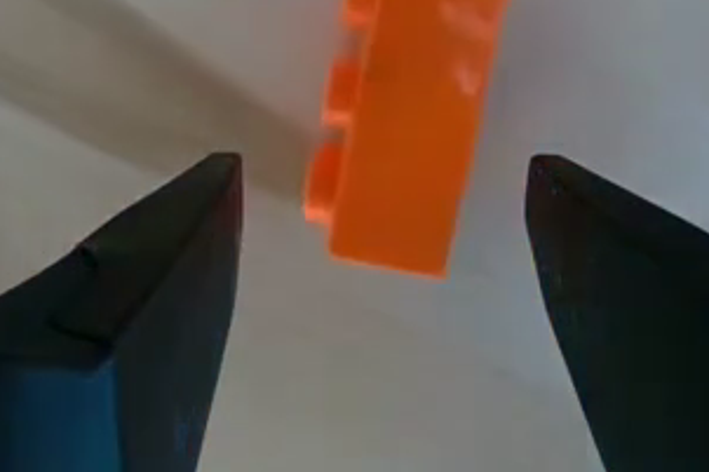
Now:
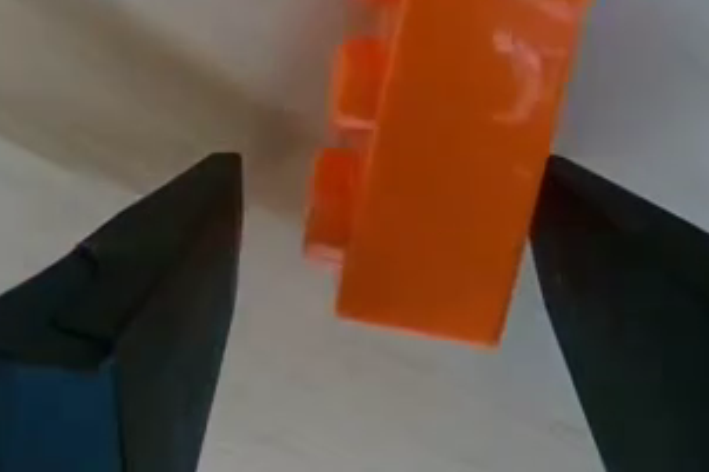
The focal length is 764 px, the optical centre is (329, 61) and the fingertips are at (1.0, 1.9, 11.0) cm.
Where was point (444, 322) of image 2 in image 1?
[409, 260]
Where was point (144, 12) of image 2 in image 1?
[176, 35]
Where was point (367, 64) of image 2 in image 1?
[348, 73]
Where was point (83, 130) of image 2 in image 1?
[125, 125]
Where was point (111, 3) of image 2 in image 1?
[152, 28]
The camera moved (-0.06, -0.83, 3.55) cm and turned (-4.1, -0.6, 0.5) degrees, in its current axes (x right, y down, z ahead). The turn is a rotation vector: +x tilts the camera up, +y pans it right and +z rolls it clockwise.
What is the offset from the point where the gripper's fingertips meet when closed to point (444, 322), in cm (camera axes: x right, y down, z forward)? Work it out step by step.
In image 1: (409, 260)
Lens distortion: small
With the camera's turn undone = (409, 260) rotated by (4.1, 0.6, -0.5) degrees = (417, 202)
Shift in y = 202 - 322 = -120 px
Pixels from centre = 202 - 61 = 141 px
Depth = (focal length * move down - pixels from centre * move ahead) / shift = (764 * (-0.83) - 141 * 3.55) / (-120) = (-634.12 - 500.55) / (-120) = -1134.67 / (-120) = 9.5 cm
Right of the camera = (x - centre x) * depth / focal length = (444 - 329) * 9.5 / 764 = 1.4 cm
Down from the camera = (y - centre y) * depth / focal length = (322 - 61) * 9.5 / 764 = 3.2 cm
From the fingertips = (right, down, depth) - fingertips = (1.4, 3.2, 9.5) - (1.0, 1.9, 11.0) = (0.4, 1.3, -1.5) cm
Between the fingers? yes
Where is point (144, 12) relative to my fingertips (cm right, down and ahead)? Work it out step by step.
In image 1: (176, 35)
Lens distortion: small
With the camera's turn undone = (176, 35) rotated by (4.1, 0.6, -0.5) degrees = (183, -19)
Shift in x = 183 - 144 = 39 px
Pixels from centre = 183 - 329 = -146 px
Depth = (focal length * move right - pixels from centre * move ahead) / shift = (764 * (-0.06) - (-146) * 3.55) / 39 = (-45.84 - (-518.3)) / 39 = 472.46 / 39 = 12.1 cm
Right of the camera = (x - centre x) * depth / focal length = (144 - 329) * 12.1 / 764 = -2.9 cm
Down from the camera = (y - centre y) * depth / focal length = (12 - 61) * 12.1 / 764 = -0.8 cm
From the fingertips = (right, down, depth) - fingertips = (-2.9, -0.8, 12.1) - (1.0, 1.9, 11.0) = (-3.9, -2.7, 1.1) cm
Between the fingers? no
